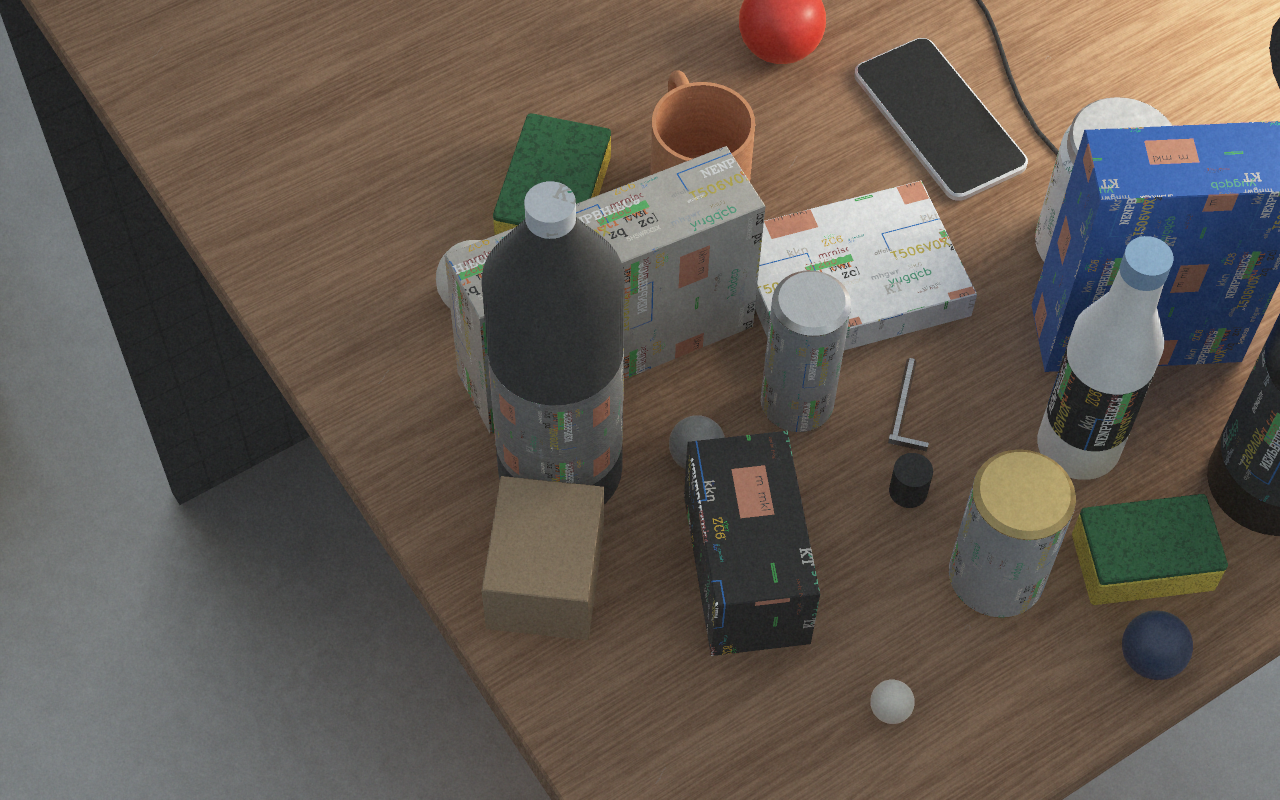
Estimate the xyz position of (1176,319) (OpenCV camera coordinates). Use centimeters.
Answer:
(37.9, -5.7, 150.6)

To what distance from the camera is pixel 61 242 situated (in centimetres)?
275.7

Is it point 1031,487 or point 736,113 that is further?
point 736,113

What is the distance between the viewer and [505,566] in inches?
55.12

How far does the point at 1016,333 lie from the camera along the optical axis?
1.573 meters

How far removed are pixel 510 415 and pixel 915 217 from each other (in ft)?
1.259

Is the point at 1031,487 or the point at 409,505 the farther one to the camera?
the point at 409,505

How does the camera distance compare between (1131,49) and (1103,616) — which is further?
(1131,49)

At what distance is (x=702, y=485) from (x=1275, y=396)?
14.76 inches

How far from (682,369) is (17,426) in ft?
4.346

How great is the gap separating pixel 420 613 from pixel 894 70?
104.9cm

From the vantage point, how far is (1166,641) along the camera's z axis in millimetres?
1394

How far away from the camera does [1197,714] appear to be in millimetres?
2433

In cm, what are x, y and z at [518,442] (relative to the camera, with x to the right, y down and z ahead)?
(-8.0, 2.8, 140.9)

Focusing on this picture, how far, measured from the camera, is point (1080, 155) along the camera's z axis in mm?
1423

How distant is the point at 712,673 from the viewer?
1427 mm

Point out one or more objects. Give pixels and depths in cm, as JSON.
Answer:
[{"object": "ball", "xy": [892, 701], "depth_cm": 138.8}, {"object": "hex key", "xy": [902, 410], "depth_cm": 152.9}]

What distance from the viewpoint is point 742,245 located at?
1473mm
